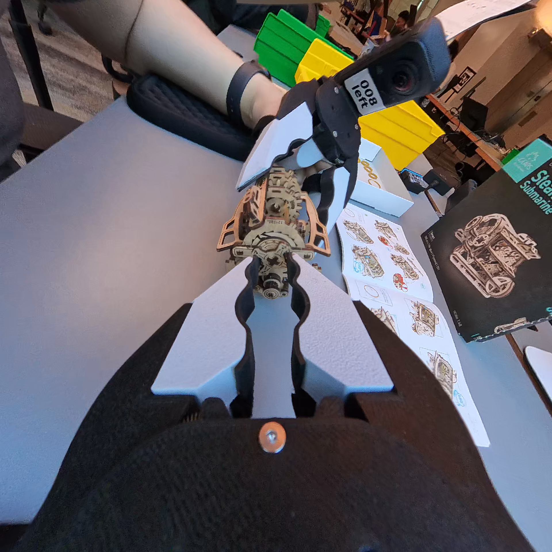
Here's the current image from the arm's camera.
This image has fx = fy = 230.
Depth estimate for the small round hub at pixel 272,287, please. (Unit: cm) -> Around 15.8 cm.
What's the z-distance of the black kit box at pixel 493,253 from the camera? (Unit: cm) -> Around 28.2 cm.
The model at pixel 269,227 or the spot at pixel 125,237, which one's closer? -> The model at pixel 269,227.
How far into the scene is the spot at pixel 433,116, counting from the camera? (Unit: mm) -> Around 2426 mm.
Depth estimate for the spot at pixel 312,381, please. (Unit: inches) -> Around 2.7 in.
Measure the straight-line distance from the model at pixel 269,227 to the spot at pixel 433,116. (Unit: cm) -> Around 326.5 cm.
